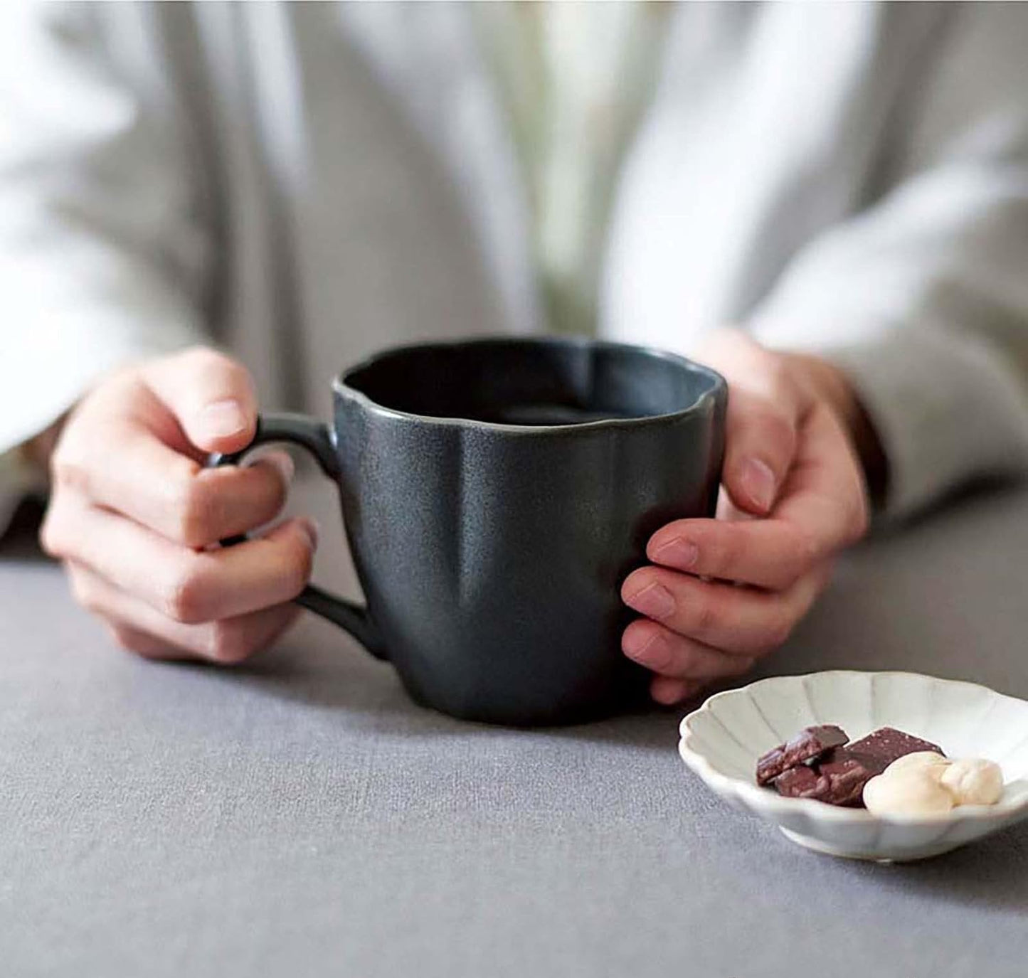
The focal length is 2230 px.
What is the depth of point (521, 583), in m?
0.53
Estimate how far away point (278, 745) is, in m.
0.55
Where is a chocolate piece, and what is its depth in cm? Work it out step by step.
Pixel: (891, 745)
Opposite edges: (846, 747), (939, 746)
Span in pixels = √((939 - 846)² + (747 - 746)²) = 93 px
Real span ≈ 2.1 cm
Depth = focal length × real span / span in pixels = 2230 × 2.1 / 93 = 50.4 cm
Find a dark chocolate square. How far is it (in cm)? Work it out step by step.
Pixel: (799, 751)
Opposite edges: (757, 772), (842, 730)
Span in pixels = √((842 - 757)² + (772 - 730)²) = 95 px
Real span ≈ 2.1 cm
Depth = focal length × real span / span in pixels = 2230 × 2.1 / 95 = 49.3 cm
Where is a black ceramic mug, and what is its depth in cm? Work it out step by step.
Pixel: (508, 511)
Opposite edges: (380, 656), (656, 351)
Span in pixels = √((656 - 380)² + (656 - 351)²) = 411 px
Real span ≈ 9.9 cm
Depth = focal length × real span / span in pixels = 2230 × 9.9 / 411 = 53.7 cm
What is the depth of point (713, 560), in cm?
55.0
